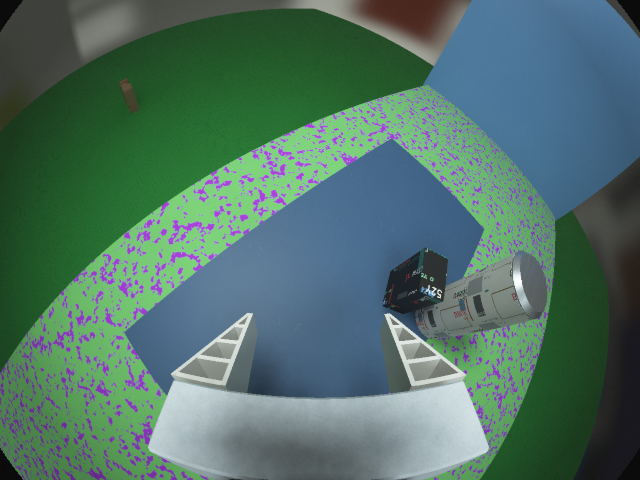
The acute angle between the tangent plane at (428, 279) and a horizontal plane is 0°.
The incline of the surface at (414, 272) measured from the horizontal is 90°.
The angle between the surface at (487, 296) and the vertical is 0°.
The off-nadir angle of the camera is 28°.
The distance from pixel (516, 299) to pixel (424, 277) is 3 inches.
